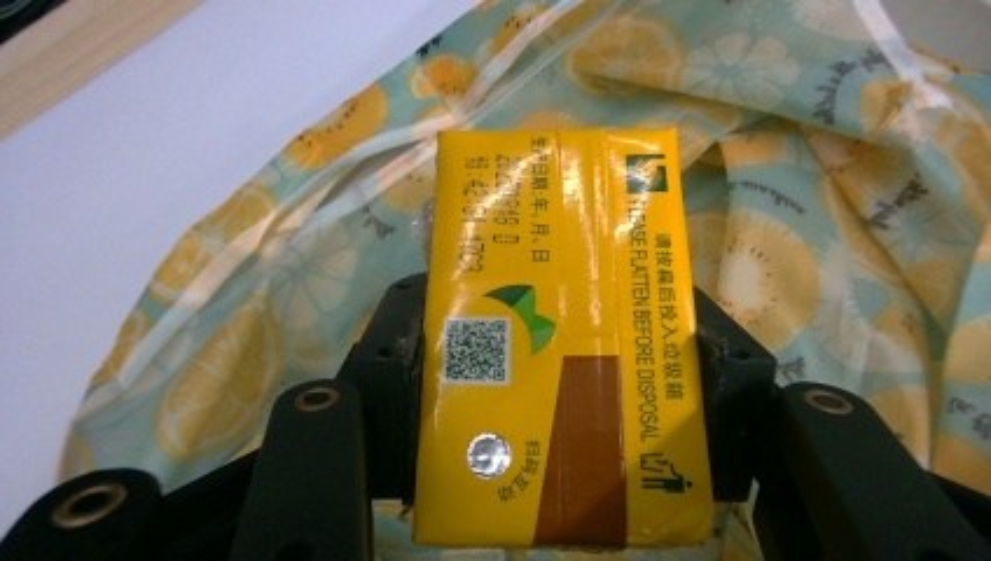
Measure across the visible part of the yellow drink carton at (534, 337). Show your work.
Real size ≈ 4.2 cm
Edges: (426, 337), (695, 337)
Size in the image = 695 - 426 = 269 px
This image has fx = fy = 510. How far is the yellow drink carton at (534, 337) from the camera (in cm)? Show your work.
Distance = focal length × real size / size in the image = 510 × 4.2 / 269 = 8.0 cm
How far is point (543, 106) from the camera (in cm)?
20.5
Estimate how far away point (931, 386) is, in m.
0.135
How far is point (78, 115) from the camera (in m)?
0.240
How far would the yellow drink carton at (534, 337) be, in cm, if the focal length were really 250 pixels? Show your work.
Distance = focal length × real size / size in the image = 250 × 4.2 / 269 = 3.9 cm
